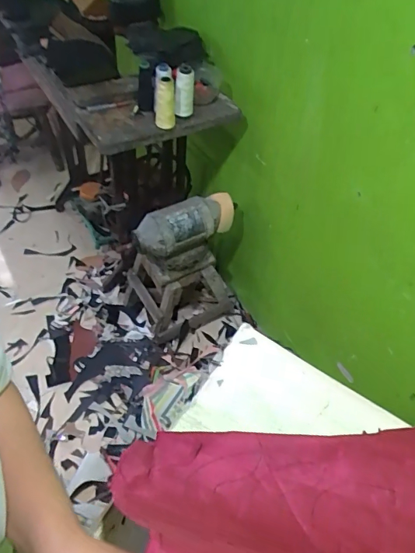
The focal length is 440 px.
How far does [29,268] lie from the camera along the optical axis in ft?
5.439

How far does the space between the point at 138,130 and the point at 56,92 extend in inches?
10.08

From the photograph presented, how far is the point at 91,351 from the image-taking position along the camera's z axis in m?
1.469

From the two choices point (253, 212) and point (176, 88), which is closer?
point (176, 88)

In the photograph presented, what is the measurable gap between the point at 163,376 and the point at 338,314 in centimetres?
58.2

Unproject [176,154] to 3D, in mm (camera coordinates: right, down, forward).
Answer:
(-103, -401, 1445)

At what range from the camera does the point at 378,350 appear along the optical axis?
1.080m

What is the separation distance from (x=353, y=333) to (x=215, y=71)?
2.508 ft

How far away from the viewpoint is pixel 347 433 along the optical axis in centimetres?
57.8

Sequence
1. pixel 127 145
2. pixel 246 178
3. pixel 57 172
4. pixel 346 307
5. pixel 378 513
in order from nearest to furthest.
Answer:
1. pixel 378 513
2. pixel 127 145
3. pixel 346 307
4. pixel 246 178
5. pixel 57 172

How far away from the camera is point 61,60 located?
1084 mm

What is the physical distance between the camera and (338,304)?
46.56 inches

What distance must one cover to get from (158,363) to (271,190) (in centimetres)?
66.6

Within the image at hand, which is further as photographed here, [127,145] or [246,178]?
[246,178]

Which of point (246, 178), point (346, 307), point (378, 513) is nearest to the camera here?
point (378, 513)

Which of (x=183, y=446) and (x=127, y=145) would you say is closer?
(x=183, y=446)

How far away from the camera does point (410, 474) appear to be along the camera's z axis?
1.802 feet

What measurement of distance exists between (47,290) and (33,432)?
1.319 meters

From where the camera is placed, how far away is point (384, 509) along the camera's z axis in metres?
0.527

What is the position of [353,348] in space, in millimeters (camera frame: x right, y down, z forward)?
(384, 188, 1156)

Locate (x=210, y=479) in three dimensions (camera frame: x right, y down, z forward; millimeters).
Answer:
(3, 238, 518)

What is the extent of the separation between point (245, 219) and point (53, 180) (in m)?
1.023

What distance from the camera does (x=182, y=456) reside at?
53.7cm
